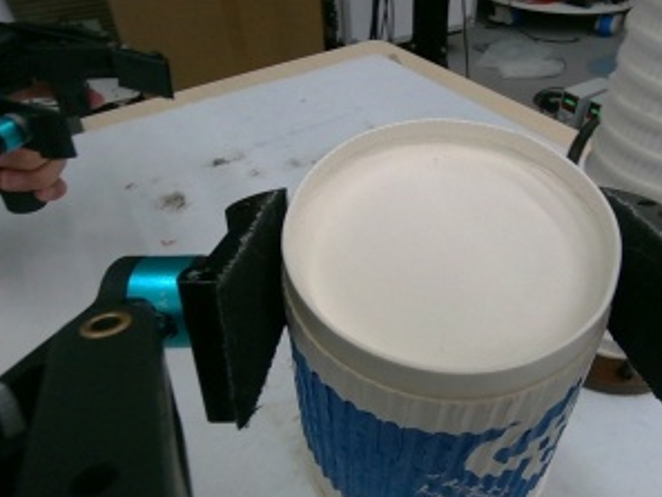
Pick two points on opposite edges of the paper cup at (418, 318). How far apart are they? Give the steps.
True size ≈ 5.2 cm
Edges: (288, 318), (607, 318)
Size in pixels = 607 - 288 = 319 px
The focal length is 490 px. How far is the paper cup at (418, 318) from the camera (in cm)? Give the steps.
Distance from the camera = focal length · true size / size in pixels = 490 · 5.2 / 319 = 8.0 cm
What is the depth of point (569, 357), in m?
0.075
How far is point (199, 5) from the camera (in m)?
1.677
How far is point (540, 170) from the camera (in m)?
0.094
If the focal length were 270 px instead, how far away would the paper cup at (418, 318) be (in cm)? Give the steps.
Distance from the camera = focal length · true size / size in pixels = 270 · 5.2 / 319 = 4.4 cm
